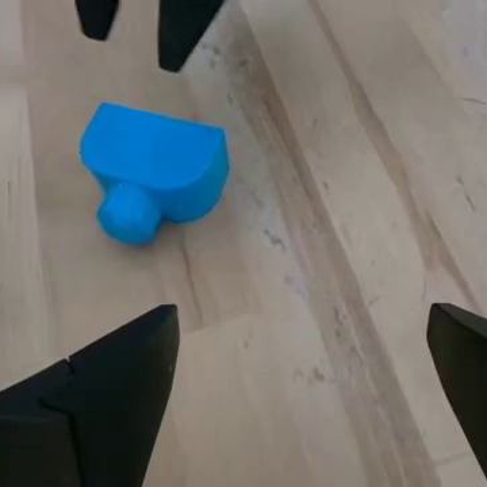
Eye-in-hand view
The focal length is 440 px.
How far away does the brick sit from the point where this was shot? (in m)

Estimated at 0.194 m.

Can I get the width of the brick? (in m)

About 0.062 m across.

